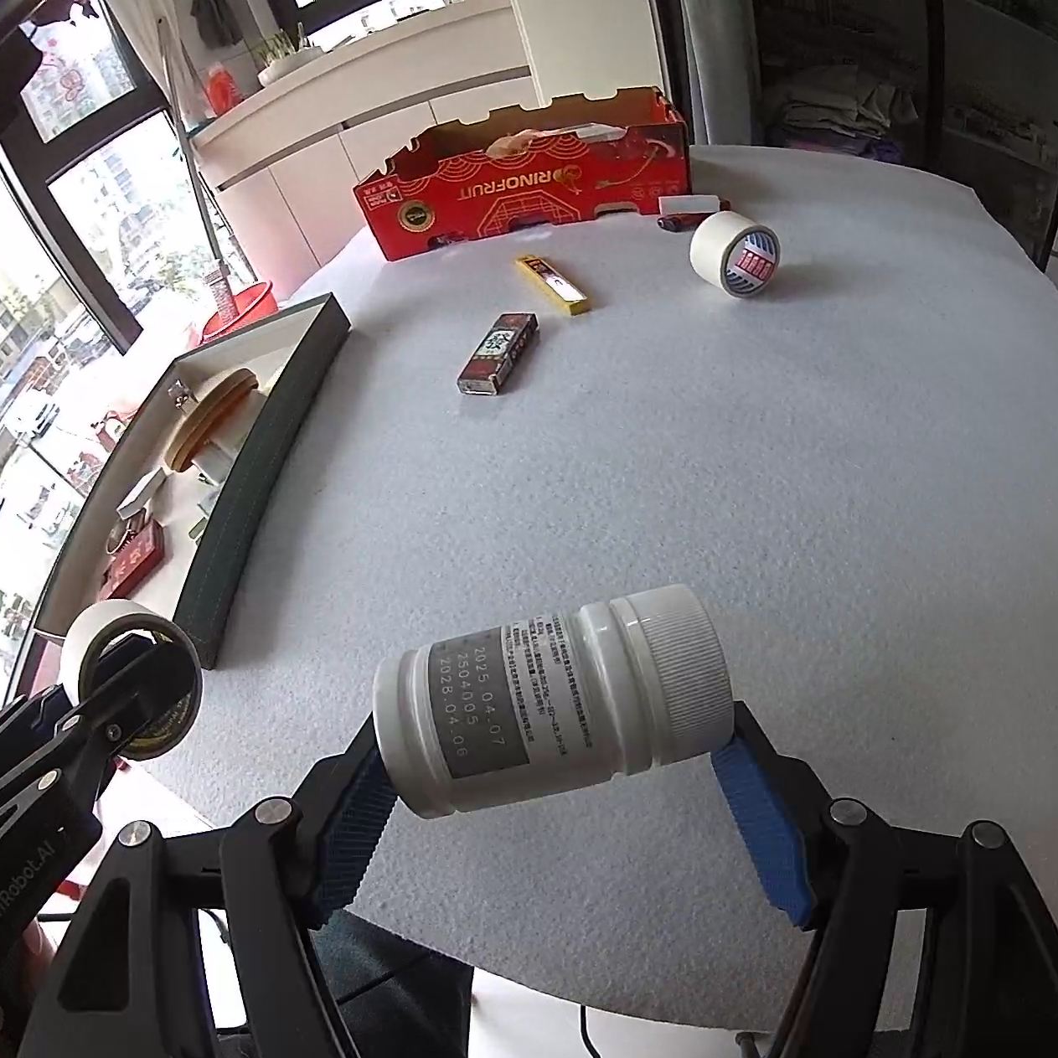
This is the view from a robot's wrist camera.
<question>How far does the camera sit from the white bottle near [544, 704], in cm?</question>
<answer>Looks like 9.4 centimetres.</answer>
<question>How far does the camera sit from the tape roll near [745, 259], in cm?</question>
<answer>Looks like 28.3 centimetres.</answer>
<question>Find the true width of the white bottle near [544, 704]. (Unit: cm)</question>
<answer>Best guess: 3.6 centimetres.</answer>
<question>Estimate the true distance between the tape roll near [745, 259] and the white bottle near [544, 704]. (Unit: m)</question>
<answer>That's roughly 0.326 metres.</answer>
